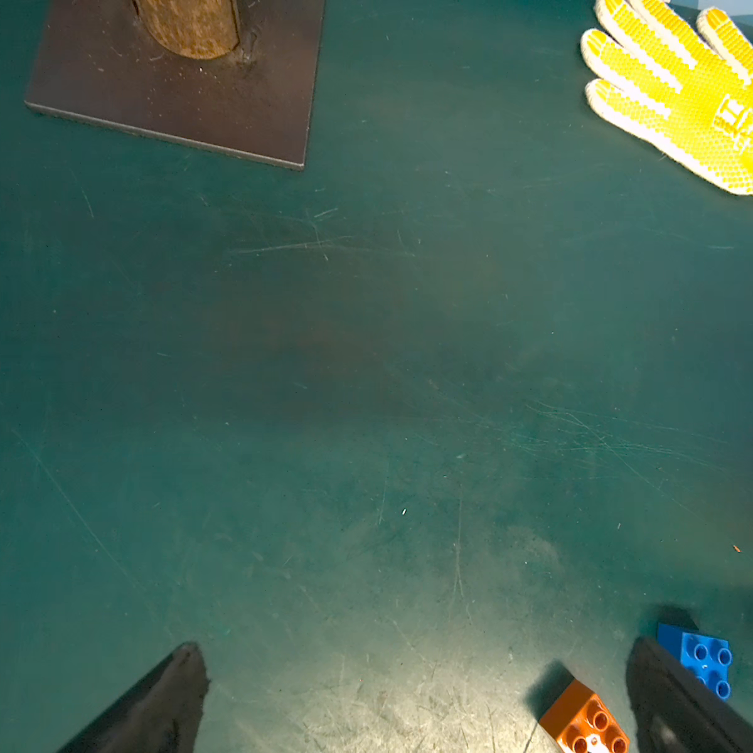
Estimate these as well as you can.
Before grasping the metal base plate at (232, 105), what lateral and vertical alignment move is needed, in centimeters? Round it. Return JSON. Use signs: + is right and up.
=> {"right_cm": -11, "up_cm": 12}
How far forward is the metal base plate, measured from the fingertips along where the gripper points, in centimeters? Round it. Return JSON.
=> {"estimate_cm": 23}
